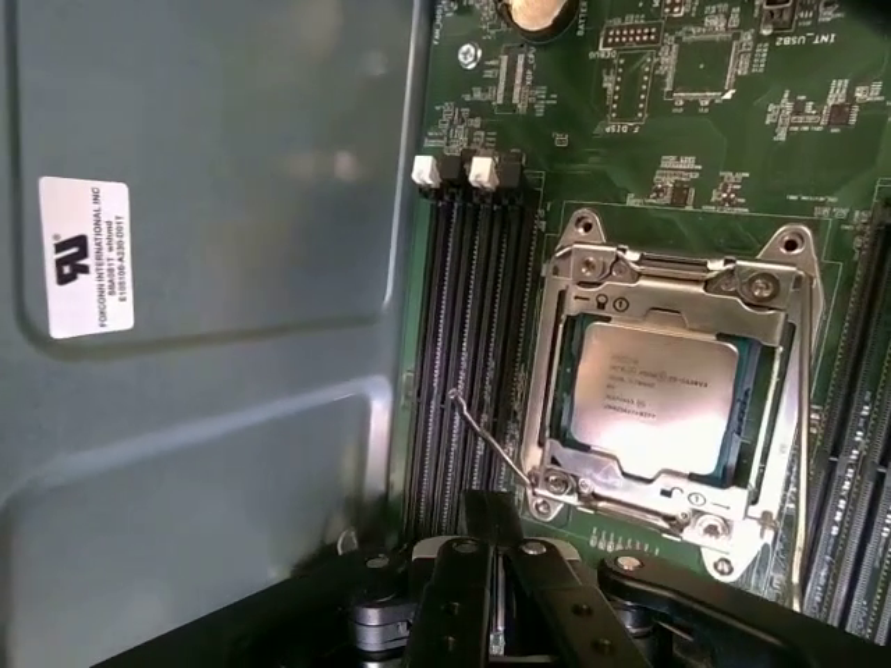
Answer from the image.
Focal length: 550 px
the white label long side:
0.030 m.
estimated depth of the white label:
0.104 m.
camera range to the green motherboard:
0.150 m.
